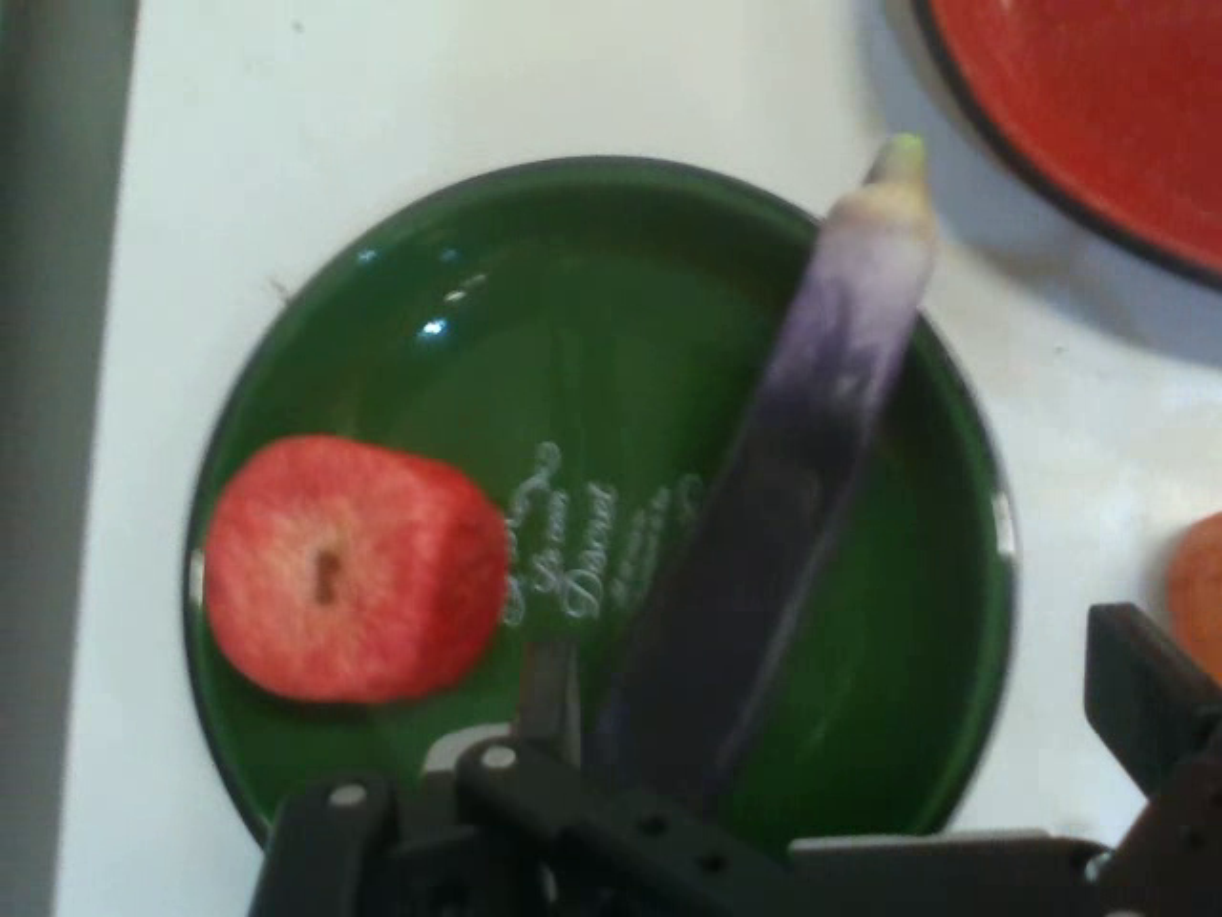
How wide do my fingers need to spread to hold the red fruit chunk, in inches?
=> 3.0
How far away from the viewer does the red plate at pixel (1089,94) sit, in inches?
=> 12.7
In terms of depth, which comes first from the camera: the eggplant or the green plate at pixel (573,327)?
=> eggplant
